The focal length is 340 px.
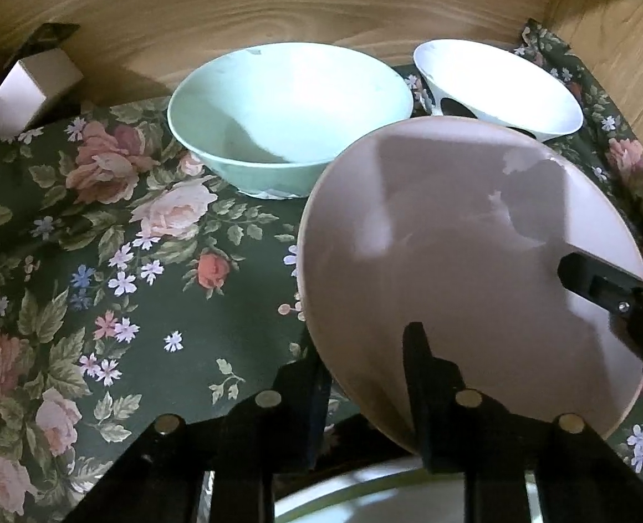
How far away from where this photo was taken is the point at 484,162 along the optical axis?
0.156m

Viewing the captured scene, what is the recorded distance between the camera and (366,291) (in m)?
0.142

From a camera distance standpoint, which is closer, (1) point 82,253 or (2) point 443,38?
(1) point 82,253

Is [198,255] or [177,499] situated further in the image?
[198,255]

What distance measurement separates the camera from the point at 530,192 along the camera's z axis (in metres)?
0.154

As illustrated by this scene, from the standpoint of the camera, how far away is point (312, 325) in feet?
0.333

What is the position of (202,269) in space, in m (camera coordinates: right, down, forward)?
(-0.060, 0.004, 0.164)

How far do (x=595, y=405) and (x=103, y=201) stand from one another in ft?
0.923

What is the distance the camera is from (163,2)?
159 millimetres

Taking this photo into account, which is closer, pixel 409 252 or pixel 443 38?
pixel 409 252

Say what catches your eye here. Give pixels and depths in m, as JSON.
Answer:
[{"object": "green bowl", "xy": [287, 123], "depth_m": 0.229}, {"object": "flowered cloth", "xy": [93, 279], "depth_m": 0.156}, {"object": "pink plate", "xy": [459, 251], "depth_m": 0.162}]

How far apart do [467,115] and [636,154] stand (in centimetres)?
16.3

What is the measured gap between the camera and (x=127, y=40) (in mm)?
171

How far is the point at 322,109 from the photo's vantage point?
0.229 meters

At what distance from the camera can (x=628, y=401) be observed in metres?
0.080

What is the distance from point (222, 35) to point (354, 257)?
19.1 centimetres

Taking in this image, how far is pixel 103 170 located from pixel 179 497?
0.181 meters

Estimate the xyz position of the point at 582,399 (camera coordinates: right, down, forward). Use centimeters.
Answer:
(10.6, 6.0, 10.2)
